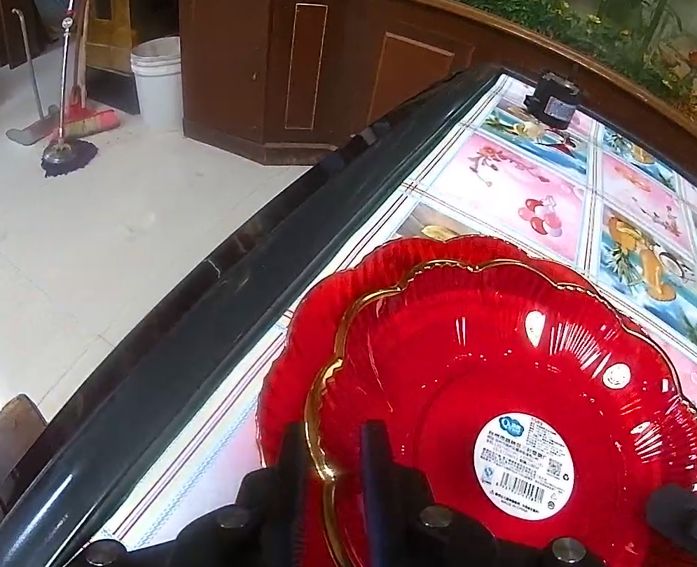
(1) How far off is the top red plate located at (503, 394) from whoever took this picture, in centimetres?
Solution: Around 15.7 cm.
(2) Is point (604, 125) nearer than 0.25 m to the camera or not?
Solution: No.
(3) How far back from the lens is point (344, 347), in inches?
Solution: Around 5.5 in.
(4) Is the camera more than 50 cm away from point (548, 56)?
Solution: Yes.
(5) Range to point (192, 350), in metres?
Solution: Around 0.193 m.
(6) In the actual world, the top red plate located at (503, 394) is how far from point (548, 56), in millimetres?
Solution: Around 1208 mm.
